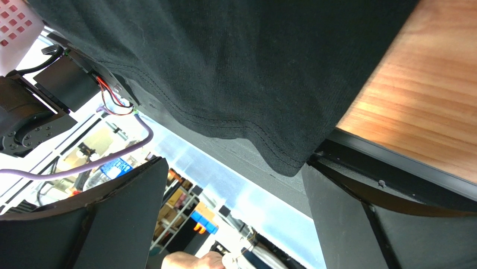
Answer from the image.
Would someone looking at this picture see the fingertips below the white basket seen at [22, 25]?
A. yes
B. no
A.

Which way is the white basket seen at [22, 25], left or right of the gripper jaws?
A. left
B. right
A.

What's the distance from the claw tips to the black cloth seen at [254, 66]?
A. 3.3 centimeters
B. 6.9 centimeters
B.

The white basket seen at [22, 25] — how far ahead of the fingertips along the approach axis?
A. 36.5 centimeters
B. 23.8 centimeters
B.

